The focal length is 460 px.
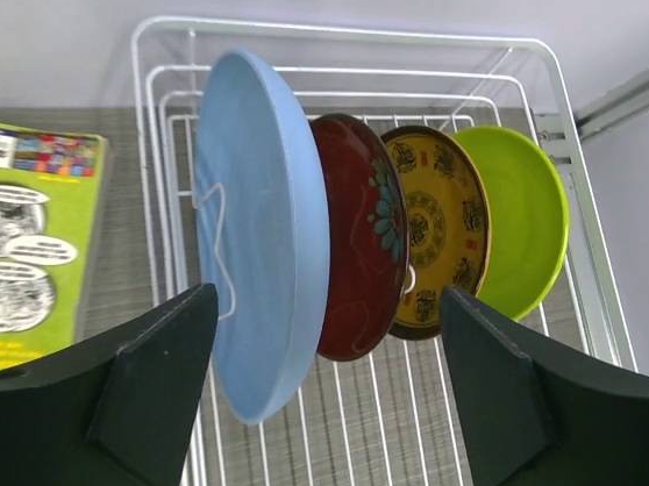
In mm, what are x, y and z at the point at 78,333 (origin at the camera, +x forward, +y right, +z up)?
(308, -166, -61)

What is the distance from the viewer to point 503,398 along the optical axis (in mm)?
89

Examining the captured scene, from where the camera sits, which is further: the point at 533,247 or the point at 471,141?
the point at 471,141

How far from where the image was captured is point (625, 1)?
1.063 feet

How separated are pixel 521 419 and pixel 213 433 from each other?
0.981 feet

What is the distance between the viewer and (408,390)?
1.252 feet

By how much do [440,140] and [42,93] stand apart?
284 millimetres

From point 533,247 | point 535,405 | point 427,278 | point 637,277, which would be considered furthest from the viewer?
point 637,277

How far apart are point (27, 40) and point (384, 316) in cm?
26.8

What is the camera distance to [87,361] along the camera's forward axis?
80 millimetres

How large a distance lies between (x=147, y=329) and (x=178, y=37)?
24.9 centimetres

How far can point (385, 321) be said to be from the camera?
25.5 centimetres

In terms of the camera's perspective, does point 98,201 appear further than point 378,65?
No

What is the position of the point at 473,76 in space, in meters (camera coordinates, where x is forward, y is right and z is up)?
(0.378, 0.126, 0.141)

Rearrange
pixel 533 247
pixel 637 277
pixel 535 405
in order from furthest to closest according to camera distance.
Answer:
1. pixel 637 277
2. pixel 533 247
3. pixel 535 405

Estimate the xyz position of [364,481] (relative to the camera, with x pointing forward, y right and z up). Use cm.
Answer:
(35.7, 3.2, -18.8)

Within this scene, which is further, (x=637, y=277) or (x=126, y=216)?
(x=637, y=277)

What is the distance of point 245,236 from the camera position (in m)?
0.262

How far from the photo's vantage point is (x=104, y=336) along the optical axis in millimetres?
96

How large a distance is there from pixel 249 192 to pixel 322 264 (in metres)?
0.101

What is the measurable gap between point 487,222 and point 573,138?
0.464ft

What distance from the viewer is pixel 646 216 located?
47.4cm

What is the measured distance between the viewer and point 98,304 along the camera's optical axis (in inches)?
12.92
